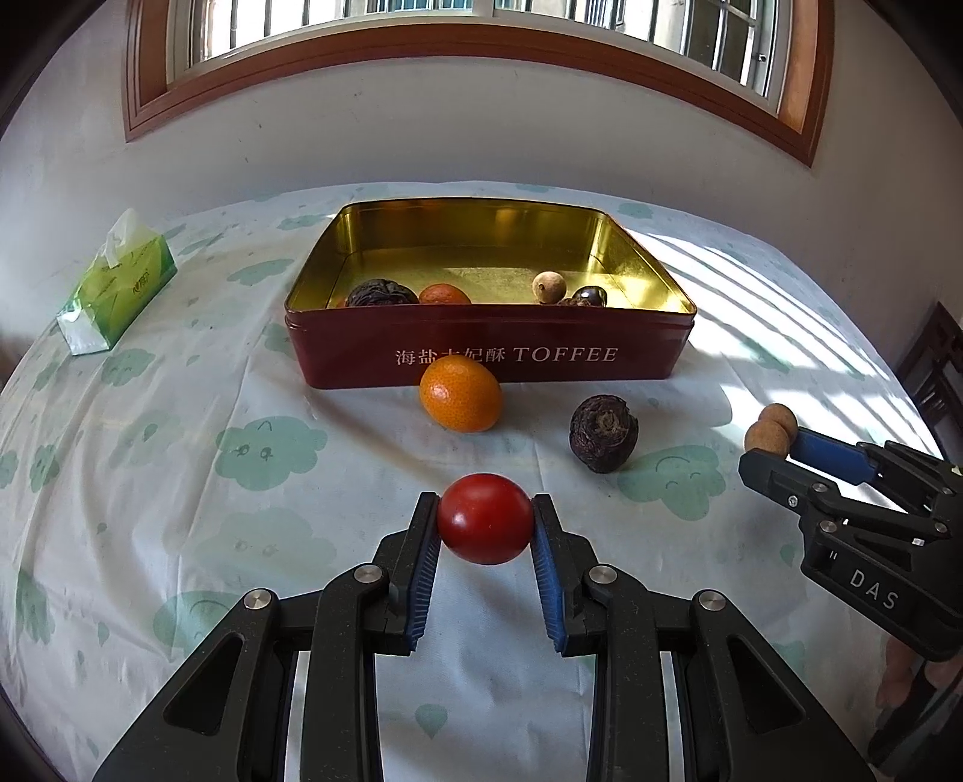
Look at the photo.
Does the red tomato at [486, 522] lie closer to the camera than the dark wrinkled fruit at [603, 432], or farther from it? Answer in JSON.
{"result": "closer"}

For reaching the orange at [459, 392], does the red tomato at [486, 522] go up or down in the picture? Answer in JSON.
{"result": "up"}

The orange at [459, 392] stays put; to reach it, must the red tomato at [486, 522] move farther from the camera or closer to it? Answer in JSON.
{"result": "farther"}

Would the orange at [459, 392] be narrow enough for fingers opened to 9.2 centimetres? Answer in JSON.
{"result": true}

Looking at this image, is the red tomato at [486, 522] too wide for a gripper whose fingers open to 4 centimetres? Answer in JSON.
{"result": false}

